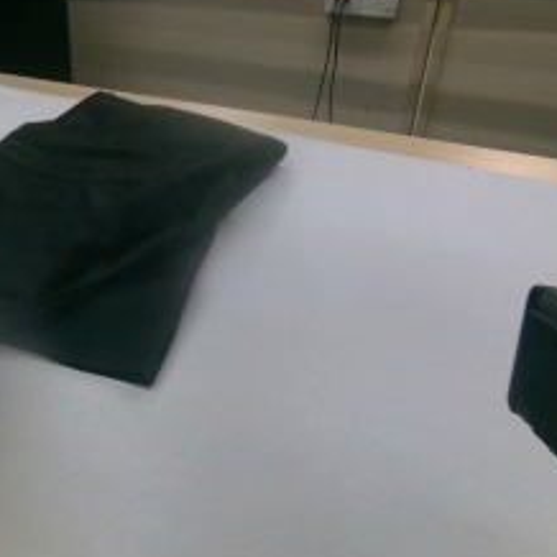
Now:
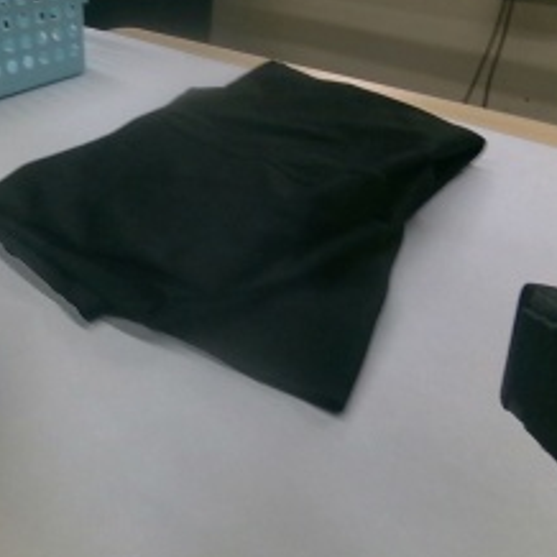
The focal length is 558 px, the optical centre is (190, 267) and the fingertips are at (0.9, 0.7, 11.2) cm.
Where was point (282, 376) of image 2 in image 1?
[99, 363]
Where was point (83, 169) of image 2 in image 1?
out of view
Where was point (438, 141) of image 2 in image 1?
[239, 148]
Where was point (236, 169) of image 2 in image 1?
[61, 191]
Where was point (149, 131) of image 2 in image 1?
out of view
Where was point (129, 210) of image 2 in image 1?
out of view
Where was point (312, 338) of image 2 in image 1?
[126, 327]
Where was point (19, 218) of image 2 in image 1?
out of view
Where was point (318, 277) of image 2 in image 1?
[131, 275]
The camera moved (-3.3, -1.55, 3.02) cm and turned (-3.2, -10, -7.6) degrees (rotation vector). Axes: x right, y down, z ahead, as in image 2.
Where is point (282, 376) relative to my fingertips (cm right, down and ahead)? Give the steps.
In image 1: (99, 363)
Lens distortion: small
Corrected for the turn = (99, 363) rotated by (3.2, 10, 7.6) degrees = (188, 324)
Parallax in x = 188 - 282 = -94 px
Pixels from centre = 188 - 190 = -2 px
Depth = (focal length · move right - pixels from centre · move ahead) / parallax = (558 · (-3.3) - (-2) · 3.02) / (-94) = (-1841.4 - (-6.04)) / (-94) = -1835.36 / (-94) = 19.5 cm
Right of the camera = (x - centre x) · depth / focal length = (282 - 190) · 19.5 / 558 = 3.2 cm
Down from the camera = (y - centre y) · depth / focal length = (376 - 267) · 19.5 / 558 = 3.8 cm
From the fingertips = (right, down, depth) - fingertips = (3.2, 3.8, 19.5) - (0.9, 0.7, 11.2) = (2.3, 3.1, 8.3) cm
Would the fingertips close on that exact spot? no
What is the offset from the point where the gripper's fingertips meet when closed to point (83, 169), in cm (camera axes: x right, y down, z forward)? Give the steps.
In image 1: out of view, so can't triangulate
Depth ≈ 29.2 cm
Right of the camera = (x - centre x) · depth / focal length = (83 - 190) · 29.2 / 558 = -5.6 cm
Down from the camera = (y - centre y) · depth / focal length = (169 - 267) · 29.2 / 558 = -5.1 cm
From the fingertips = (right, down, depth) - fingertips = (-5.6, -5.1, 29.2) - (0.9, 0.7, 11.2) = (-6.5, -5.8, 18.0) cm
Would the fingertips close on that exact spot? no
